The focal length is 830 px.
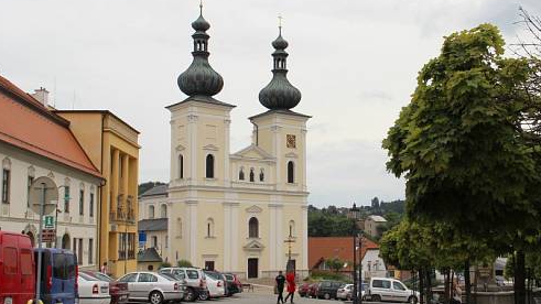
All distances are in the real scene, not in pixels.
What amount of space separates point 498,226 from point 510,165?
1.06 m

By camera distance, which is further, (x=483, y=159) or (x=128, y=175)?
(x=128, y=175)

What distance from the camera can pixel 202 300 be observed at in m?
40.8

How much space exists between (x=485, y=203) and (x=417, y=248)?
649 inches

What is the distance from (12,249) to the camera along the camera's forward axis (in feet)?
56.9

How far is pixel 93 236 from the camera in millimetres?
45779

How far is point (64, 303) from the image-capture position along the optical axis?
772 inches

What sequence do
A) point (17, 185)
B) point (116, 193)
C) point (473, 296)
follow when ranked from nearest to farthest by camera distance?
point (473, 296), point (17, 185), point (116, 193)

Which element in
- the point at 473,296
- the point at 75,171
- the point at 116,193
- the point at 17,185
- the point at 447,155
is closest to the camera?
the point at 447,155

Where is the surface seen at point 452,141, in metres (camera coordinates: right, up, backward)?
(2.11, 0.12, -9.54)

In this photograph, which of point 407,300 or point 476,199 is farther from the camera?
point 407,300

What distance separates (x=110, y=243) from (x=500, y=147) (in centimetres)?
4271

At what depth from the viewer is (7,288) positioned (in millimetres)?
16918

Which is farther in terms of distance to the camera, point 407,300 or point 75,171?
point 407,300

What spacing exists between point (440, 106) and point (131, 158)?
46.0 meters

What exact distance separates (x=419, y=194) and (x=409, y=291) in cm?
4273

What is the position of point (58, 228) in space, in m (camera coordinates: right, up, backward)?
(-9.97, -3.61, -39.18)

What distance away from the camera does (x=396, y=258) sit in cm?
3282

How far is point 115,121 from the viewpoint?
4889 cm

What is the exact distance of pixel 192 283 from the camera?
38.2 metres

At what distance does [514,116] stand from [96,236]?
1531 inches

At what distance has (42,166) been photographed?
36.5 m

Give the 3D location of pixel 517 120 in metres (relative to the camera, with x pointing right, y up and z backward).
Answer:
(3.12, 0.40, -10.36)
